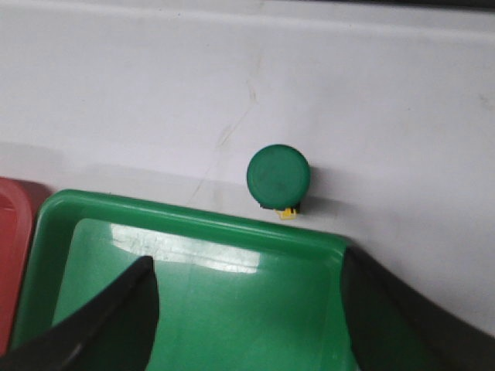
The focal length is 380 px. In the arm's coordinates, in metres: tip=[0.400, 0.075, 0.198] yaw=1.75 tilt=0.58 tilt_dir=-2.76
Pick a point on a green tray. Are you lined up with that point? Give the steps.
Green tray: at (250, 289)
Where the gripper would land: (284, 265)
Error right in the image ≈ -0.028 m
Error up in the image ≈ -0.017 m
Image right, in the arm's axes = (cos(yaw), sin(yaw)) = (cos(1.75), sin(1.75)) = (-0.178, 0.984)
Image up, in the arm's axes = (-sin(yaw), cos(yaw)) = (-0.984, -0.178)
Move = error right × image right + error up × image up = -0.028 × (-0.178, 0.984) + (-0.017) × (-0.984, -0.178) = (0.022, -0.025) m
Target = tip + move = (0.400, 0.075) + (0.022, -0.025) = (0.422, 0.050) m
Length of the move = √(0.022² + (-0.025)²) = 0.033 m
Lined up (within 0.02 m)? 0.033 ≥ 0.02, so no
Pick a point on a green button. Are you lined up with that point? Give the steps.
Green button: at (279, 173)
Where the gripper would land: (284, 265)
Error right in the image ≈ 0.003 m
Error up in the image ≈ 0.054 m
Image right, in the arm's axes = (cos(yaw), sin(yaw)) = (cos(1.75), sin(1.75)) = (-0.178, 0.984)
Image up, in the arm's axes = (-sin(yaw), cos(yaw)) = (-0.984, -0.178)
Move = error right × image right + error up × image up = 0.003 × (-0.178, 0.984) + 0.054 × (-0.984, -0.178) = (-0.054, -0.007) m
Target = tip + move = (0.400, 0.075) + (-0.054, -0.007) = (0.346, 0.068) m
Length of the move = √((-0.054)² + (-0.007)²) = 0.054 m
Lined up (within 0.02 m)? 0.054 ≥ 0.02, so no
